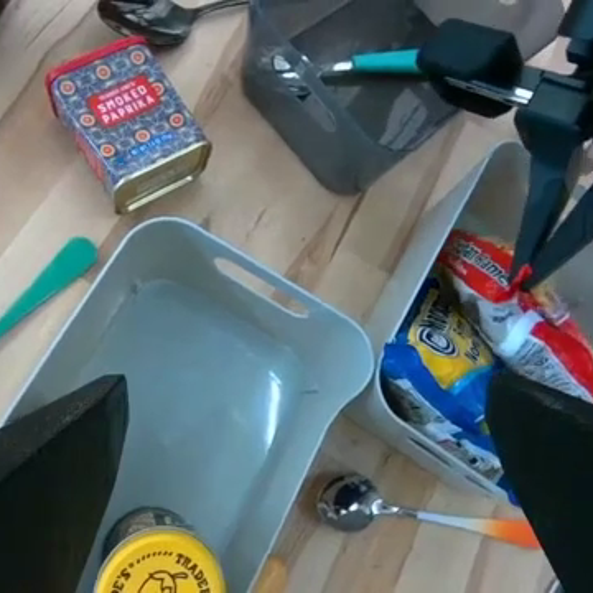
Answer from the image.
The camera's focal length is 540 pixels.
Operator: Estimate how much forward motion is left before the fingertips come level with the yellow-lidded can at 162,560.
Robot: ~5.6 centimeters
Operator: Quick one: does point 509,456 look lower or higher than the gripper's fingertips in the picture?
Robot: lower
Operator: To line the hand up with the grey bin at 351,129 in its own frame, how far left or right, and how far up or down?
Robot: right: 4.3 centimeters / up: 4.4 centimeters
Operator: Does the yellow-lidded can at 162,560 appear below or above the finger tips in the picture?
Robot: below
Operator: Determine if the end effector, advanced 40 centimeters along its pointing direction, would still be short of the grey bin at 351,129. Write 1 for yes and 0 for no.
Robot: 0
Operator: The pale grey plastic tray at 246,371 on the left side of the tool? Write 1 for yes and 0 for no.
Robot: 1
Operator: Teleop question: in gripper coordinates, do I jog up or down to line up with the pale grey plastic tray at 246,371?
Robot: down
